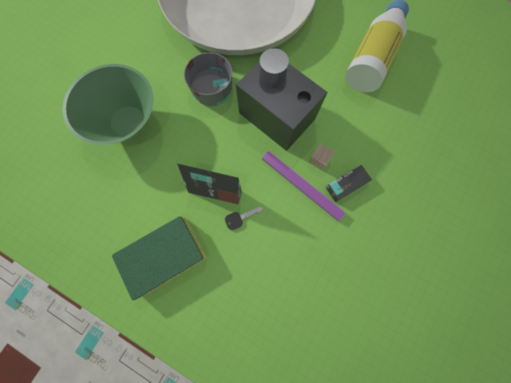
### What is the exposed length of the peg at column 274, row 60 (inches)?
0.8 inches

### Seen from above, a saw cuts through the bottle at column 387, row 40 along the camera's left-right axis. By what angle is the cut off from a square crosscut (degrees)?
28°

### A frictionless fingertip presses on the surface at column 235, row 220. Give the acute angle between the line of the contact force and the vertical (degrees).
0°

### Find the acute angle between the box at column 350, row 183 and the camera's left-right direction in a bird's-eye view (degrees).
31°

